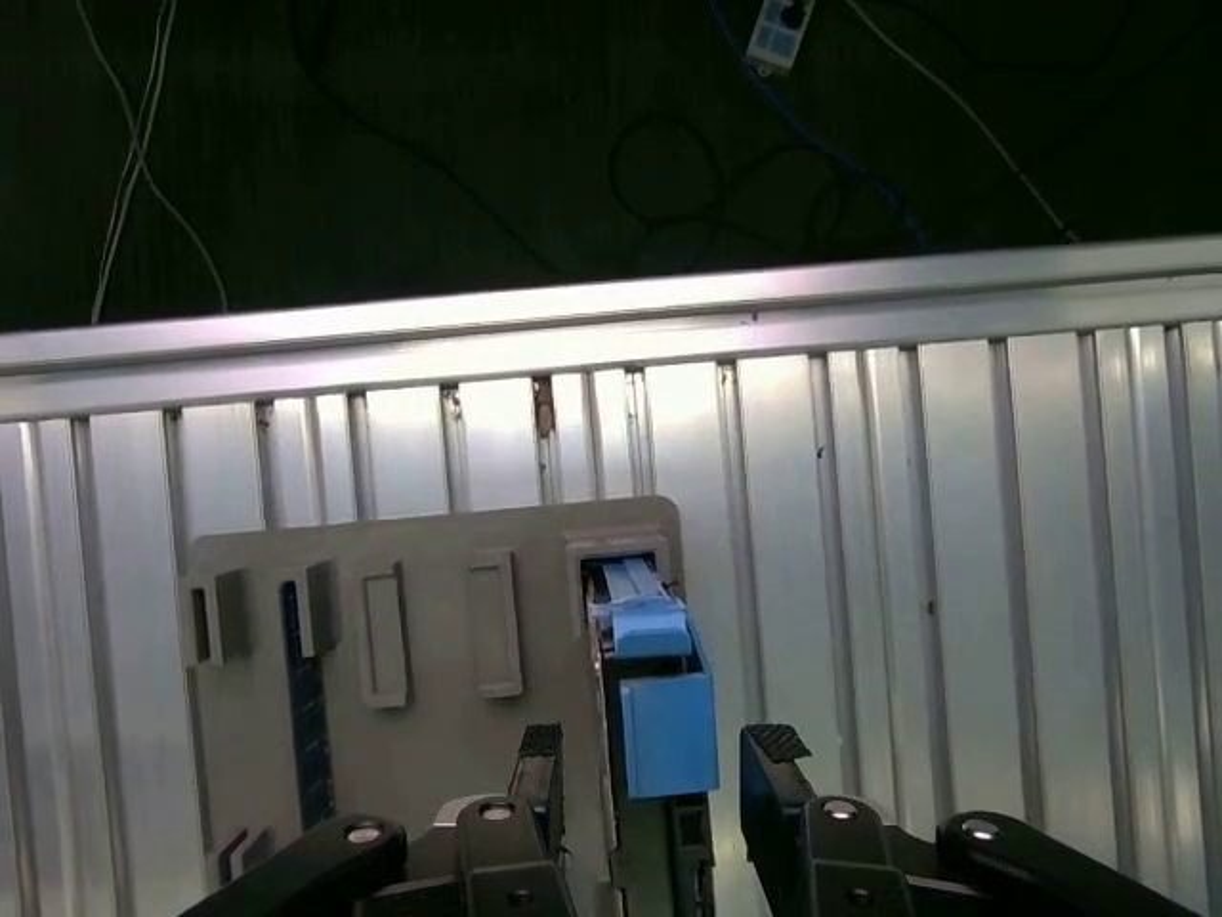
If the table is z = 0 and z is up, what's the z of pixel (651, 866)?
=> Its height is 15.5 centimetres.
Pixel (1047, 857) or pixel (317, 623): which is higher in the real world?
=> Pixel (1047, 857) is higher.
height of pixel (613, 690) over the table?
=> It's 15.7 centimetres up.
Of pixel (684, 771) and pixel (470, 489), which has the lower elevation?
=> Pixel (470, 489) is lower.
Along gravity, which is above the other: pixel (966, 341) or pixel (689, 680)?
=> Pixel (689, 680) is higher.
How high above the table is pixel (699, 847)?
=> It's 15.5 centimetres up.
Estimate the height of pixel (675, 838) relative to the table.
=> It's 15.5 centimetres up.
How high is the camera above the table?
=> The camera is at 32.7 centimetres.
